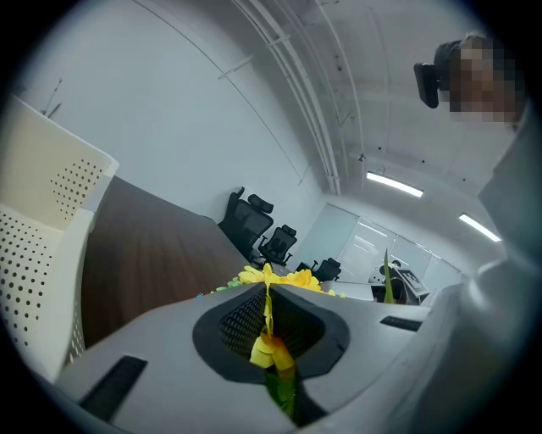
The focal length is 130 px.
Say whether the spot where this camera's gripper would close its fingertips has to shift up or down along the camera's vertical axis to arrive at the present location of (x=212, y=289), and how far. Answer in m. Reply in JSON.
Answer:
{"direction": "down", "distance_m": 0.108}

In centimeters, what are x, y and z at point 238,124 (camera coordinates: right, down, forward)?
(-41.8, -120.8, 143.9)

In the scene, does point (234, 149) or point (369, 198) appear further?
point (369, 198)

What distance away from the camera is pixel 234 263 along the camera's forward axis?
41.6 centimetres

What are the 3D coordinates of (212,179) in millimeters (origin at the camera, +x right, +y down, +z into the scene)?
(-749, -483, 1555)

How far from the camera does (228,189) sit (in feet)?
5.765

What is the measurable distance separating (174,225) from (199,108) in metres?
1.500

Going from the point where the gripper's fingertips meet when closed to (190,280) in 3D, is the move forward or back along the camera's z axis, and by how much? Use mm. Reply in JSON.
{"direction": "forward", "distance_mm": 115}

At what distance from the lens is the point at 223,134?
1.392 meters

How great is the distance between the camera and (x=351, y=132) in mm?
2351

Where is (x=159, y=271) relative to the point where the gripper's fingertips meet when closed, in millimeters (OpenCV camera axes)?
(-217, 52, 76)

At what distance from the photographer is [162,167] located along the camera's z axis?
3.600 feet

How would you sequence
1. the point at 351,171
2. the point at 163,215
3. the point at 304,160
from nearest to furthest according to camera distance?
the point at 163,215 → the point at 304,160 → the point at 351,171

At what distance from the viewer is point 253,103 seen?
141.8cm

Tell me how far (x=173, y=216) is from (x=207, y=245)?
0.585 ft

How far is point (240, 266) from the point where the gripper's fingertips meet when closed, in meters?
0.353

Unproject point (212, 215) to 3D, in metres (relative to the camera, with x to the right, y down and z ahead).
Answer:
(-0.841, -0.006, 1.753)

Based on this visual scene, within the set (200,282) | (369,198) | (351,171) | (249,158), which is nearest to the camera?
(200,282)

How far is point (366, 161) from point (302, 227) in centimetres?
246.8

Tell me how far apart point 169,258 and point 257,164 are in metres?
1.891

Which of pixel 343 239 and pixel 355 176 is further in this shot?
pixel 355 176

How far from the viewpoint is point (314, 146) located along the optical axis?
264.5 centimetres

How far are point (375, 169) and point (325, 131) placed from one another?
6.344 ft

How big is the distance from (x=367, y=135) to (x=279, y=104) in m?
2.063

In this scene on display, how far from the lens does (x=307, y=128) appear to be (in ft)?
7.466

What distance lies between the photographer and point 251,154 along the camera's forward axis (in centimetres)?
176.4

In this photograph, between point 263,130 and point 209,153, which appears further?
point 263,130
